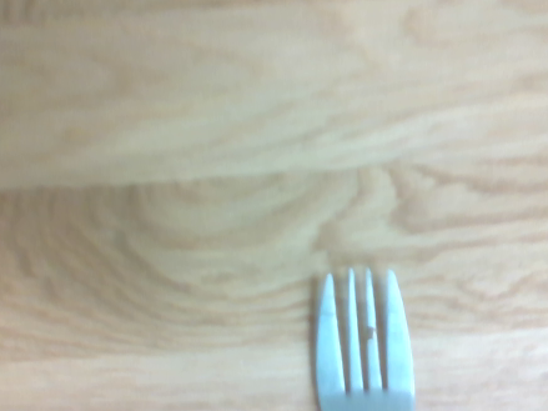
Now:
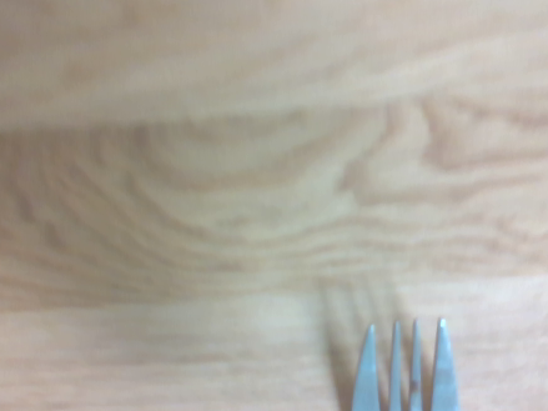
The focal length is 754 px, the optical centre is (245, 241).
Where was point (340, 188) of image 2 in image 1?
[314, 248]
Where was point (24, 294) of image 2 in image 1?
[23, 344]
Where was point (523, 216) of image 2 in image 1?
[482, 276]
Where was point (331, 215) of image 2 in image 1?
[306, 273]
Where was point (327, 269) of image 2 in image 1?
[302, 323]
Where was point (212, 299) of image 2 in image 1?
[197, 350]
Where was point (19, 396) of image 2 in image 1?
out of view
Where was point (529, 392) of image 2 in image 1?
out of view
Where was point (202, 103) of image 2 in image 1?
[189, 169]
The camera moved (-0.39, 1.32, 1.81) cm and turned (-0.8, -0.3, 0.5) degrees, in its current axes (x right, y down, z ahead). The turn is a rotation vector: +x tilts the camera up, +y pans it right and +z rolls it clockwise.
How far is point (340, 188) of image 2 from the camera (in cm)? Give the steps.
In image 1: (314, 248)
Lens distortion: small
Corrected for the turn = (314, 248) rotated by (0.8, 0.3, -0.5) degrees = (318, 237)
Disparity in y = 237 - 188 = 49 px
Pixels from centre = 237 - 241 = -4 px
Depth = (focal length * move down - pixels from centre * move ahead) / disparity = (754 * 1.32 - (-4) * 1.81) / 49 = (995.28 - (-7.24)) / 49 = 1002.52 / 49 = 20.5 cm
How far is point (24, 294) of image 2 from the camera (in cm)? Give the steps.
In image 1: (23, 344)
Lens distortion: small
Corrected for the turn = (23, 344) rotated by (0.8, 0.3, -0.5) degrees = (29, 335)
Disparity in y = 335 - 294 = 41 px
Pixels from centre = 335 - 241 = 94 px
Depth = (focal length * move down - pixels from centre * move ahead) / disparity = (754 * 1.32 - 94 * 1.81) / 41 = (995.28 - 170.14) / 41 = 825.14 / 41 = 20.1 cm
